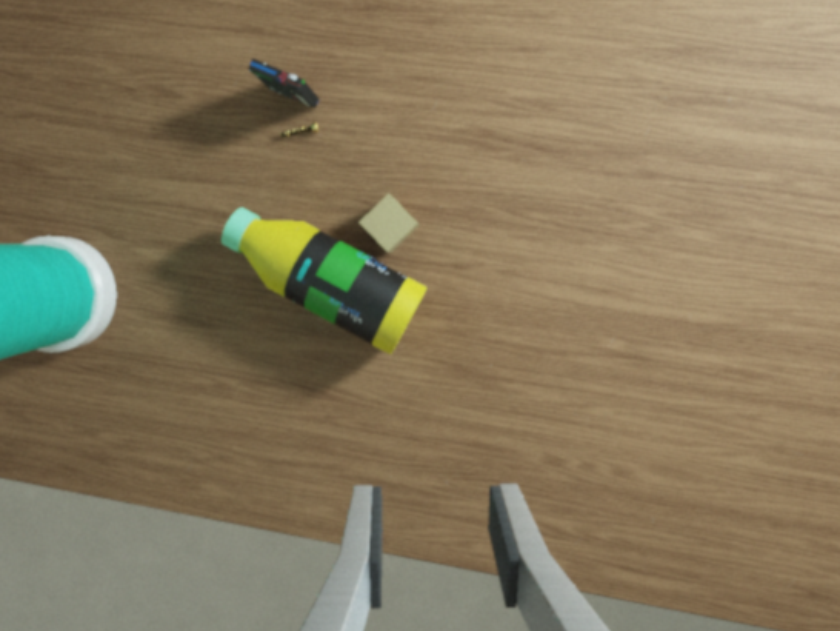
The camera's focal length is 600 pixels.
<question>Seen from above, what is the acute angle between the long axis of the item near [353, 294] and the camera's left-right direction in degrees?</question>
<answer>28 deg</answer>
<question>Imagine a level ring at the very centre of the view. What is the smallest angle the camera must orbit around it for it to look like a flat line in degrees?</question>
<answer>83 deg</answer>
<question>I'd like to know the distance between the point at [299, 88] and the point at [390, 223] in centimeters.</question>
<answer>10.9 cm</answer>
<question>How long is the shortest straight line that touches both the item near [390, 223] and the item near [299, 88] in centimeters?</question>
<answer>8.8 cm</answer>
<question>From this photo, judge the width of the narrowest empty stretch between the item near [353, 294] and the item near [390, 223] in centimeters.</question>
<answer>0.9 cm</answer>
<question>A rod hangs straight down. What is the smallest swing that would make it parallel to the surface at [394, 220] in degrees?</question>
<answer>90 deg</answer>
